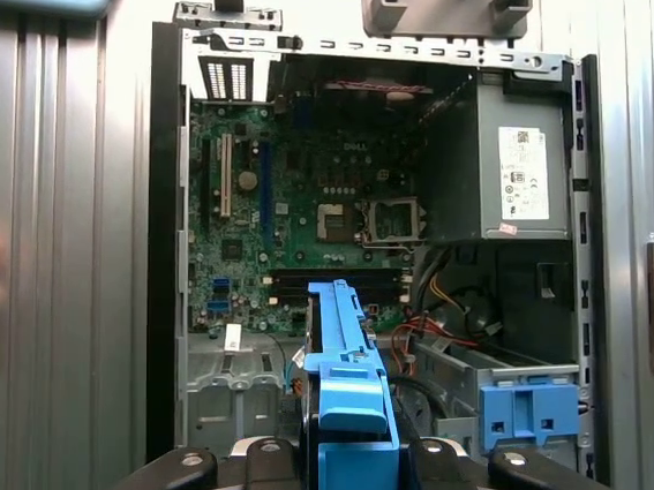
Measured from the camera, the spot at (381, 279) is 50.0 centimetres away.
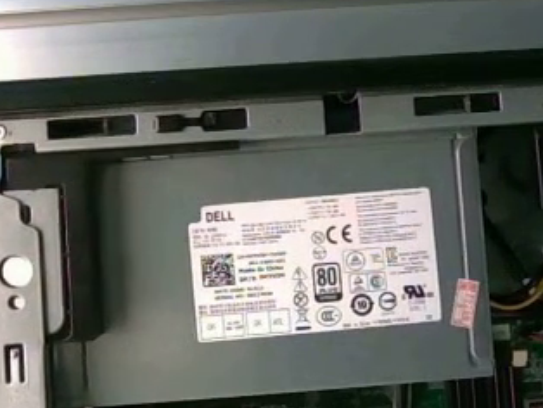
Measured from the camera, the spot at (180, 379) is 21.5 centimetres away.
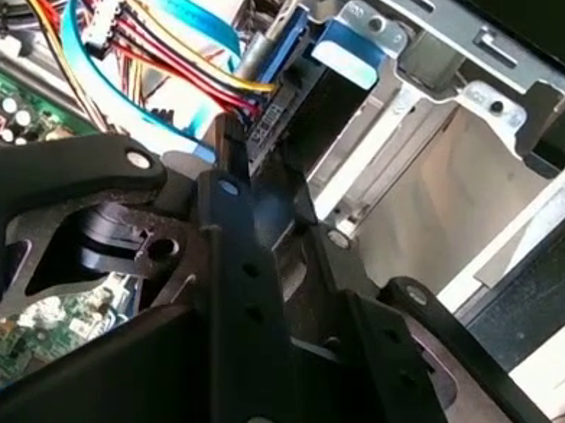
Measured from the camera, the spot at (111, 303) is 35.9 centimetres away.
